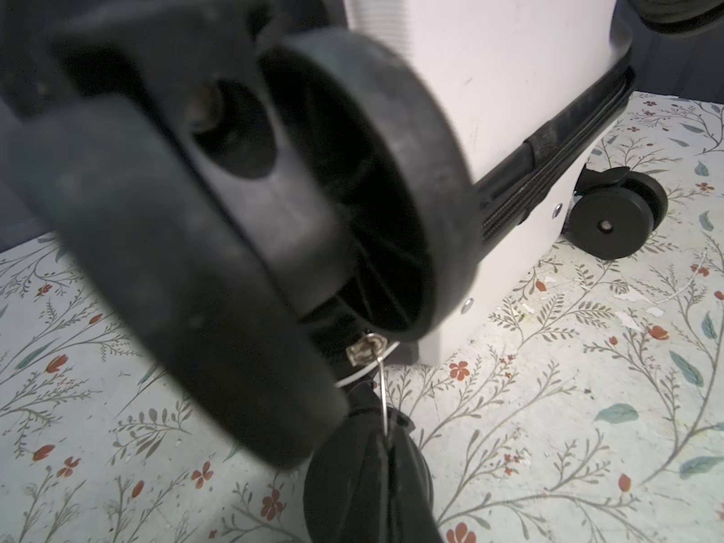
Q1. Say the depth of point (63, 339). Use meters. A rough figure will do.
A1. Around 0.29 meters

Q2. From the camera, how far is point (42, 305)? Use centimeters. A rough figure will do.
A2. Around 32 centimeters

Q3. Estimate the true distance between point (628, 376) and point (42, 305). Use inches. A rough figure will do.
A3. Around 20 inches

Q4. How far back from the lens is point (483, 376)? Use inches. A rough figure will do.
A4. Around 8 inches

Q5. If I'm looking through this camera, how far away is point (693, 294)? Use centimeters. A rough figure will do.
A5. Around 21 centimeters

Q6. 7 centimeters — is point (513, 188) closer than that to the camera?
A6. Nope

